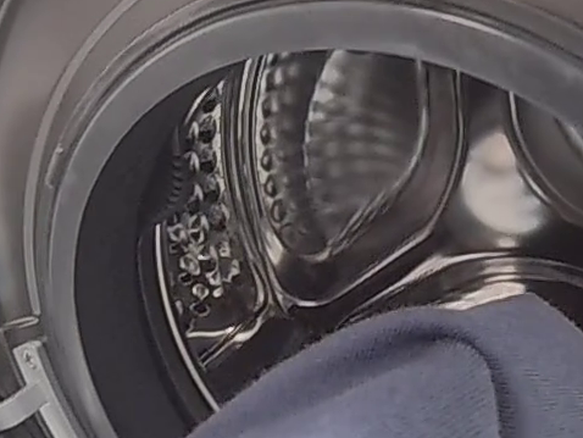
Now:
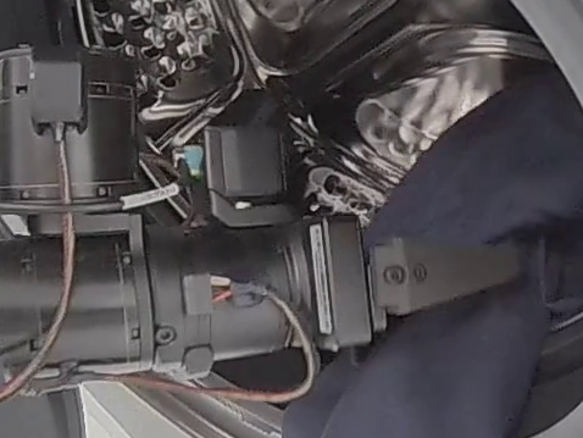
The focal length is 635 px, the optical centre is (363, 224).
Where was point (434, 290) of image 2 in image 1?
moved
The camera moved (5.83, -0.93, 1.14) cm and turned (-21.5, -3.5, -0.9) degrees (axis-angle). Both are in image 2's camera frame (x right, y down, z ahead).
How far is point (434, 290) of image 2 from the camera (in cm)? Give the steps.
In image 1: it moved, so can't triangulate
Estimated depth: about 24.4 cm
